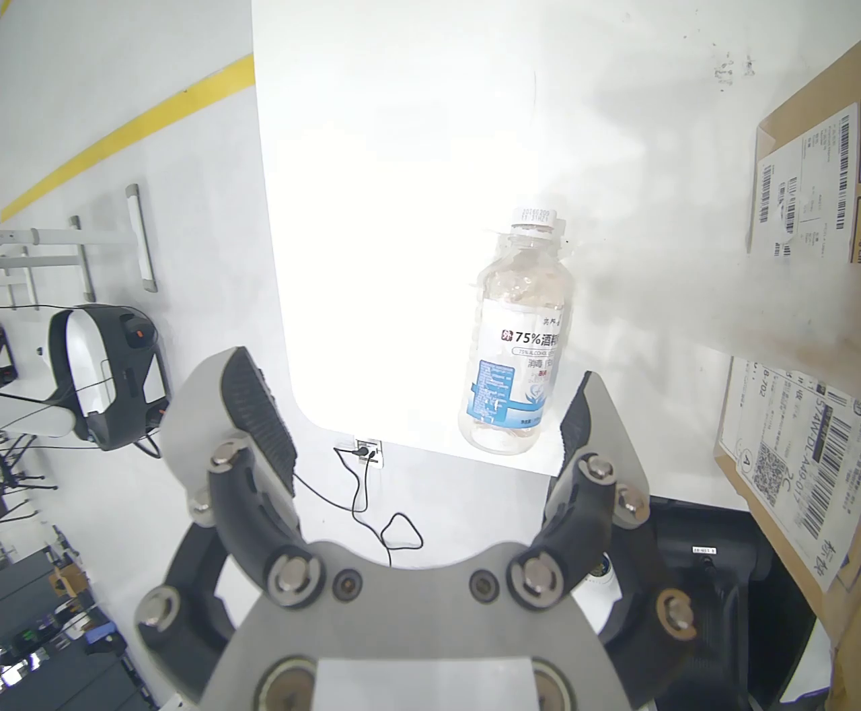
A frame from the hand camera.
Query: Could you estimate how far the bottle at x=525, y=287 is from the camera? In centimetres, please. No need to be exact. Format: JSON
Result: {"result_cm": 21}
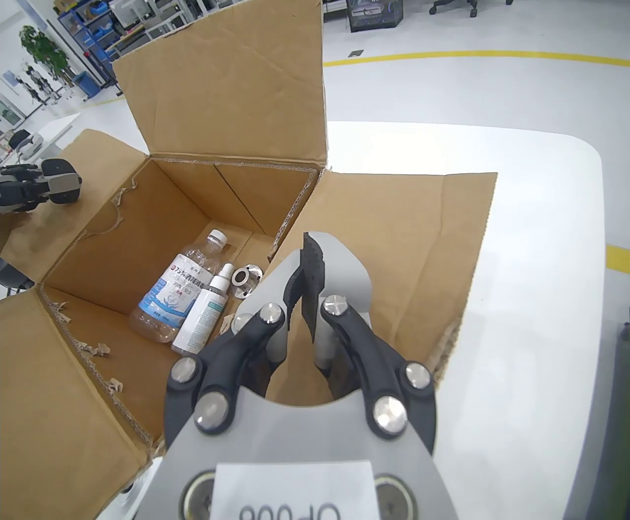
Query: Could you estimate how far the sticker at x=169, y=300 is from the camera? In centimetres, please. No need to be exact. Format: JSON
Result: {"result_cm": 32}
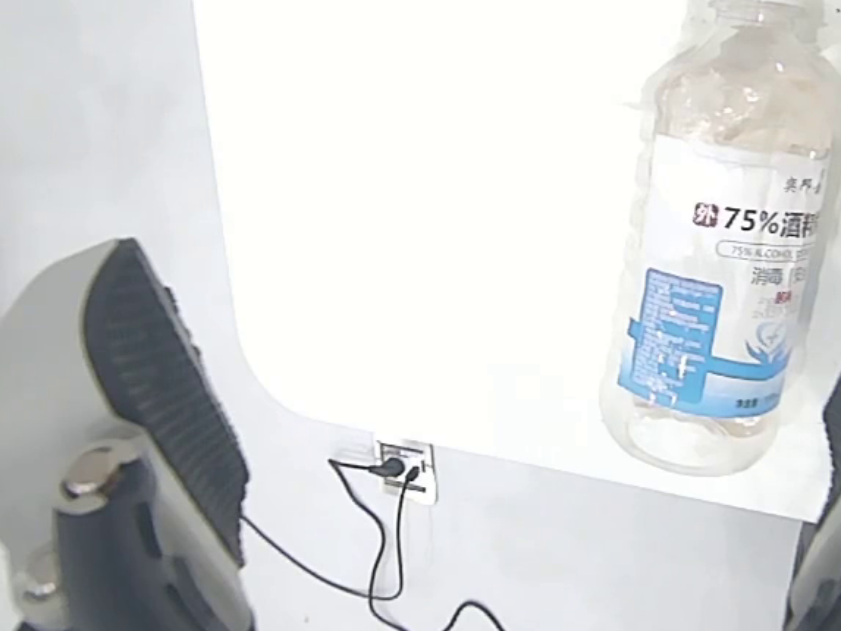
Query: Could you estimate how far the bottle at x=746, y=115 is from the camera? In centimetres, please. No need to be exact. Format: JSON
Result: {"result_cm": 21}
